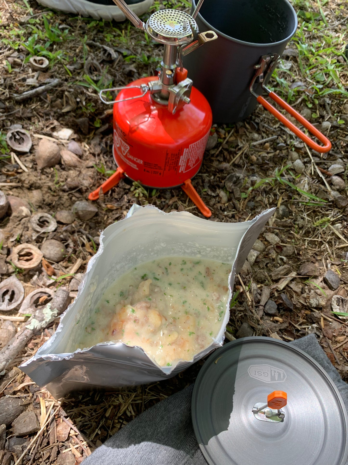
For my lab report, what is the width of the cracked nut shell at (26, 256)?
0.032 m
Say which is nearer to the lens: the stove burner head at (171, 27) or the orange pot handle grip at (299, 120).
It's the stove burner head.
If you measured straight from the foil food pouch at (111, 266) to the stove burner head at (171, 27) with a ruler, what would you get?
Around 0.233 m, point to point.
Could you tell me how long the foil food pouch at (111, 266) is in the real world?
About 0.261 m.
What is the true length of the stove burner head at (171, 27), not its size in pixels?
Estimated 0.049 m.
